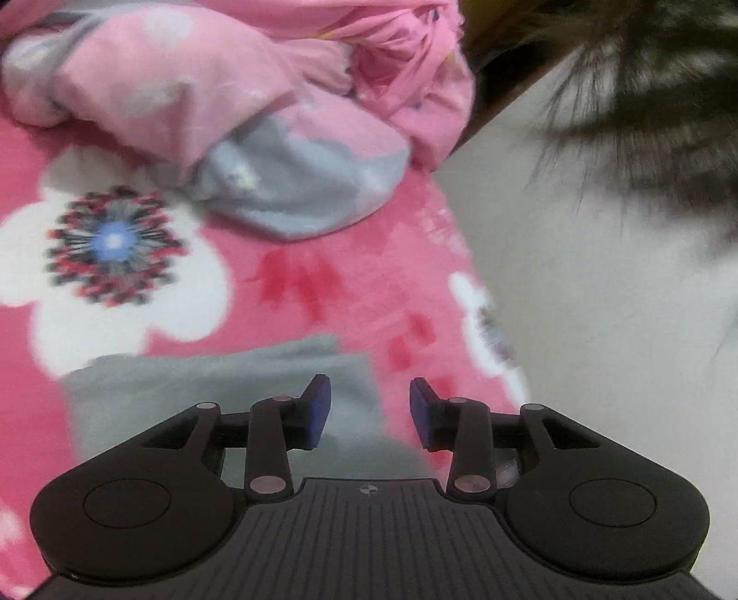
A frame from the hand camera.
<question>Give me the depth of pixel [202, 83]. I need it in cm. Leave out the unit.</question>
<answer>20.5</answer>
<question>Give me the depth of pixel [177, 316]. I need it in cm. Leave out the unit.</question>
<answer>24.7</answer>
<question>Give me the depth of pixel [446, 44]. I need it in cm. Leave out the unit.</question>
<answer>52.9</answer>
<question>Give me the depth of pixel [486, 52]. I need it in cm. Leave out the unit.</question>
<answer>161.7</answer>
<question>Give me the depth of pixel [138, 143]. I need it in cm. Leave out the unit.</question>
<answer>21.5</answer>
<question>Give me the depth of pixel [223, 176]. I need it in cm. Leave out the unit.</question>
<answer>27.1</answer>
